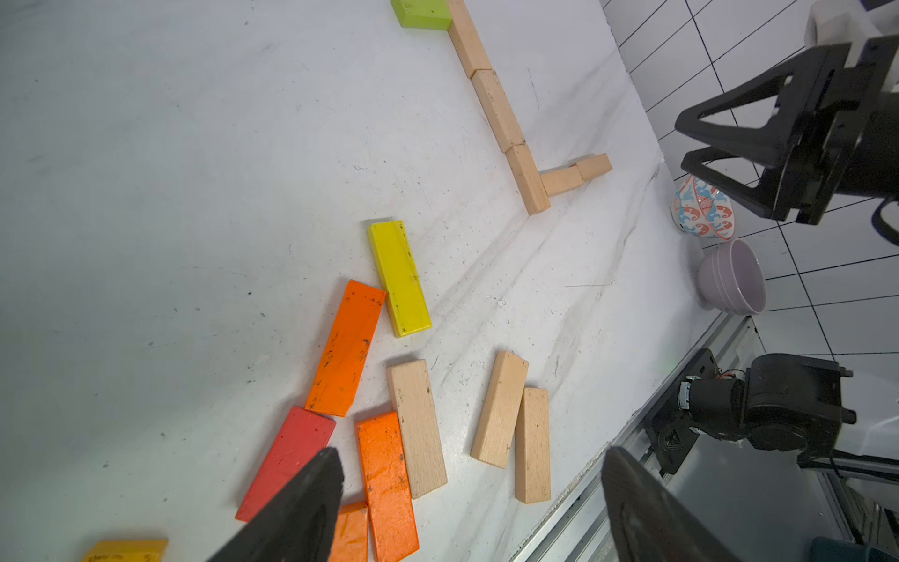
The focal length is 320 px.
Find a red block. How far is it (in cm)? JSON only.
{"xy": [307, 430], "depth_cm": 20.2}
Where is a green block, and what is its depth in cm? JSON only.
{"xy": [429, 20], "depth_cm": 33.7}
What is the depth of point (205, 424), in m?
0.19
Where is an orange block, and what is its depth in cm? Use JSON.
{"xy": [332, 395], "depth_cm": 21.4}
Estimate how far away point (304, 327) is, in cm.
22.6
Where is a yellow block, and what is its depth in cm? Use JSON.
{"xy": [398, 272], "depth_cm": 25.5}
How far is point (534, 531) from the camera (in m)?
0.28
